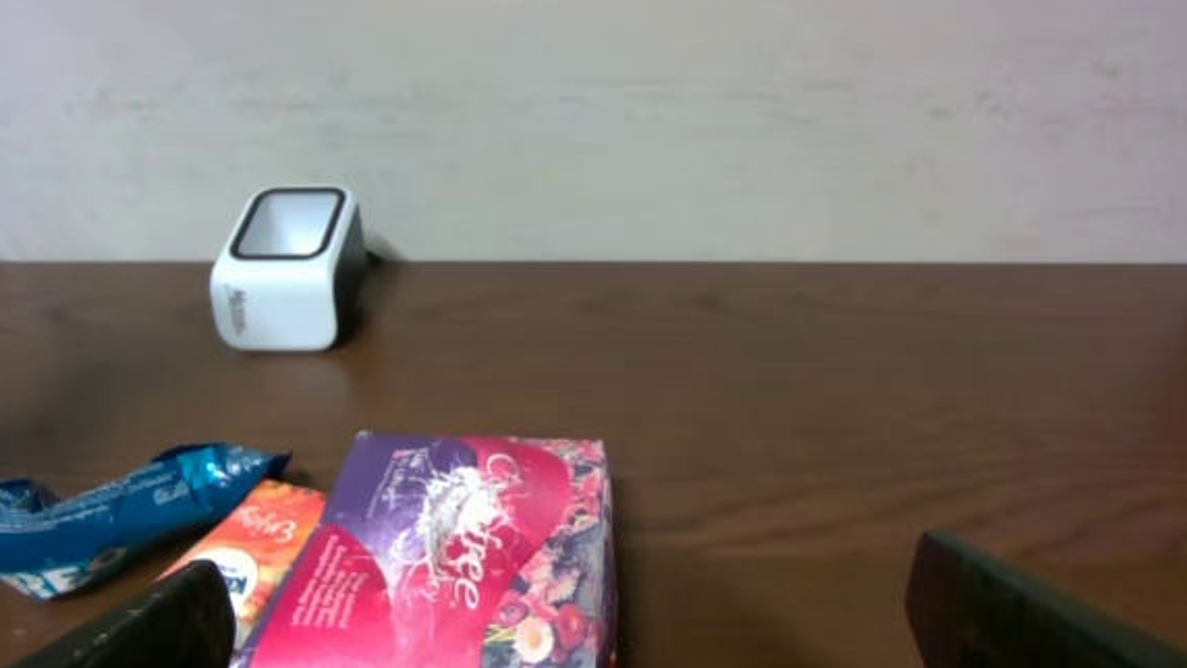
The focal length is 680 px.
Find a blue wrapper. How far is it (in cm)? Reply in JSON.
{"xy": [48, 542], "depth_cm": 27.4}
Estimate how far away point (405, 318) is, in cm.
52.3
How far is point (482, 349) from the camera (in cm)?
48.1
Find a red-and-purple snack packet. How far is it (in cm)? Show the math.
Position in the image: (436, 627)
Edges: (283, 586), (613, 586)
Size in the image = 613 - 283 = 330 px
True size ≈ 11.5 cm
Distance = focal length * true size / size in the image = 680 * 11.5 / 330 = 23.7 cm
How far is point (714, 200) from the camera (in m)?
0.56
